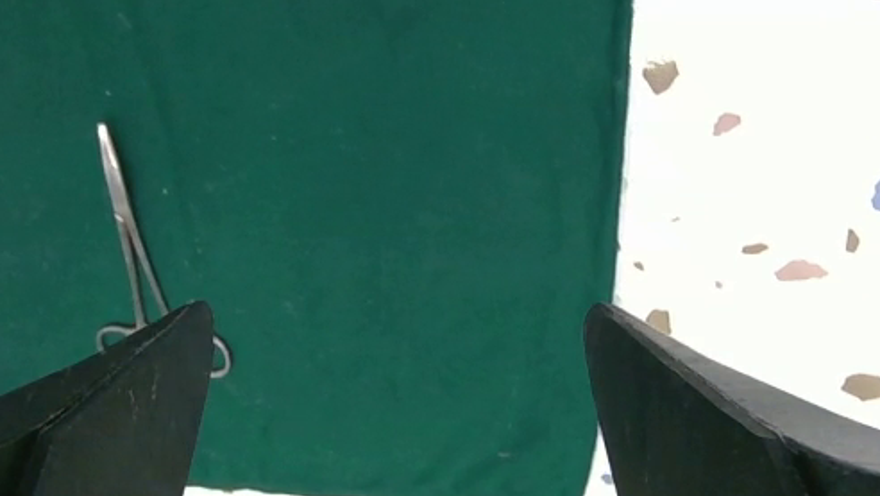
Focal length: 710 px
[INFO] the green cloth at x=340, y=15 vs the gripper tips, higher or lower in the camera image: higher
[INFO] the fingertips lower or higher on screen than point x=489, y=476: higher
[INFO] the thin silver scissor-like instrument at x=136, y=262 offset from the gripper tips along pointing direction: 11.3 centimetres
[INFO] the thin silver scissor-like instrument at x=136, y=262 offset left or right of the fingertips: left: 12.1 centimetres
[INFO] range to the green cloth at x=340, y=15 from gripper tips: 14.3 centimetres
